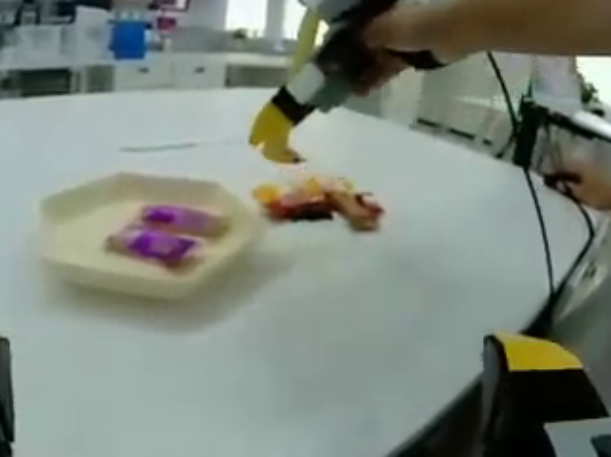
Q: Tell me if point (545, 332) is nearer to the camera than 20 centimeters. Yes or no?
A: No.
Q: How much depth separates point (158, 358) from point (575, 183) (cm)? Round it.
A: 43
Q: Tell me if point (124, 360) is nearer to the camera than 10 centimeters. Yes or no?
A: No.
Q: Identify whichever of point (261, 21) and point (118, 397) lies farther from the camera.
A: point (261, 21)
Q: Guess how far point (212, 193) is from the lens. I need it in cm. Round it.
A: 43
